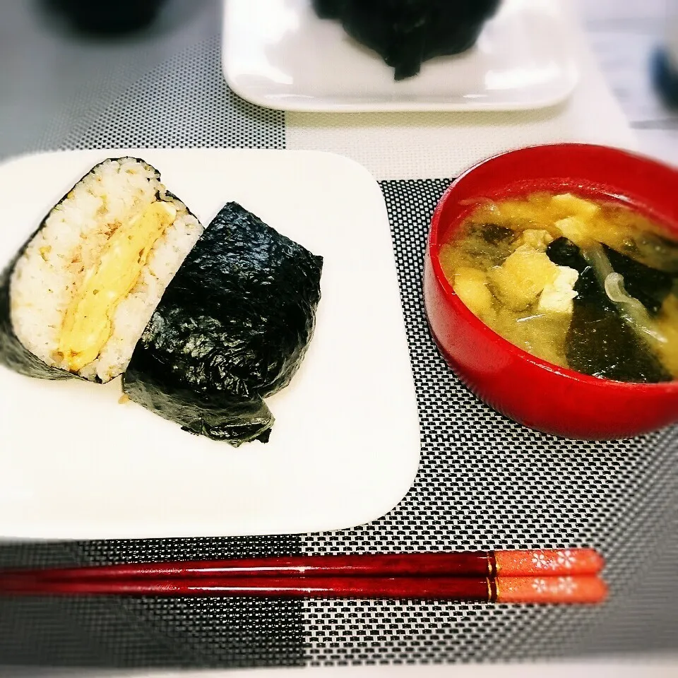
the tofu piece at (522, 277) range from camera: 372 millimeters.
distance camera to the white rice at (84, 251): 378 millimeters.
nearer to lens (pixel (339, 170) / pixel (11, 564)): Pixel (11, 564).
